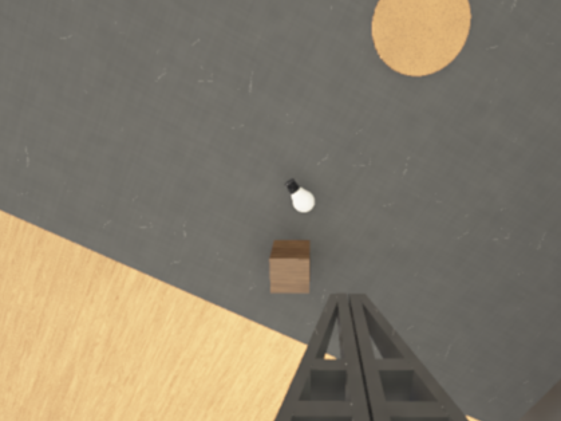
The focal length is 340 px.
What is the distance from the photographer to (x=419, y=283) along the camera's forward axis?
1.444ft

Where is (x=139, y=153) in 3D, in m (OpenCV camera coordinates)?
(-0.161, -0.069, 0.410)

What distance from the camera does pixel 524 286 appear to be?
427 mm

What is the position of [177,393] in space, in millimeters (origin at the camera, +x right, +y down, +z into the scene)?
(-495, 886, 1810)

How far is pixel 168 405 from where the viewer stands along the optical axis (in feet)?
6.064

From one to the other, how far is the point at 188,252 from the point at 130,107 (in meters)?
0.187

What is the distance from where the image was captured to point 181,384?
178.3 cm

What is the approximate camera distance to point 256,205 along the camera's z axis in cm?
42.1

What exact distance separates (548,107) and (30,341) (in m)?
2.148

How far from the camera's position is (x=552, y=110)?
13.41 inches

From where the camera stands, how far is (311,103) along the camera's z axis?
366 mm

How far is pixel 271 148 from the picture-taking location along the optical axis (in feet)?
1.281
